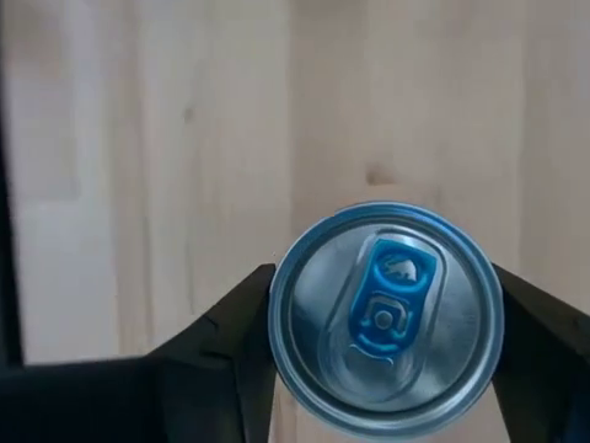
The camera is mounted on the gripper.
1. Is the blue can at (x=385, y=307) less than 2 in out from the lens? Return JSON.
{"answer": false}
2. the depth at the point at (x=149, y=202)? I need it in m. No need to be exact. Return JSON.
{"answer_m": 0.27}
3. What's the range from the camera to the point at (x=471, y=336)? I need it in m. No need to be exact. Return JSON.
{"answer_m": 0.09}
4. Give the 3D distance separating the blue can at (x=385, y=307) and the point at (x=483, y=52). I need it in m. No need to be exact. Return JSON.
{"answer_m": 0.21}
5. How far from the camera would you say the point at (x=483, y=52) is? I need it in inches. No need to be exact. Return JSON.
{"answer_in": 9}
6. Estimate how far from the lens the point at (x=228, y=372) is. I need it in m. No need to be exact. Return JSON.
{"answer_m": 0.07}
